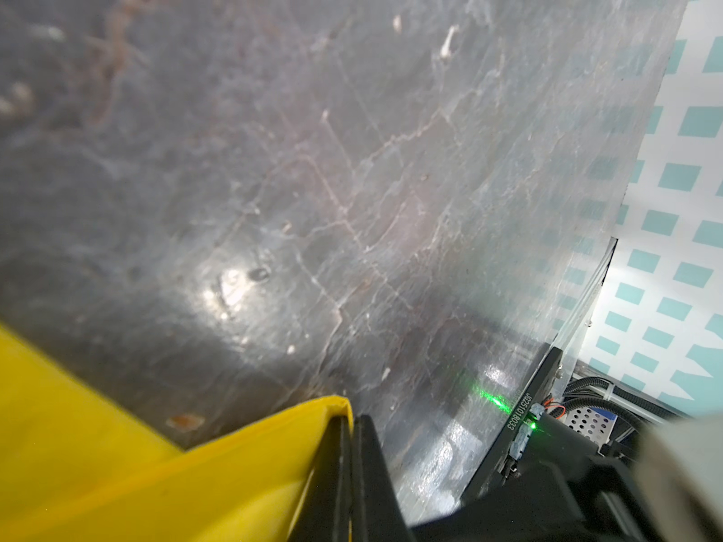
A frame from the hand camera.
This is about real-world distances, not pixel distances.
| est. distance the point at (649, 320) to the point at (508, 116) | 55.6 centimeters |
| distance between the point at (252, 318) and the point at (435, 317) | 8.0 centimeters |
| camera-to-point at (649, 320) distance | 48.8 centimeters |
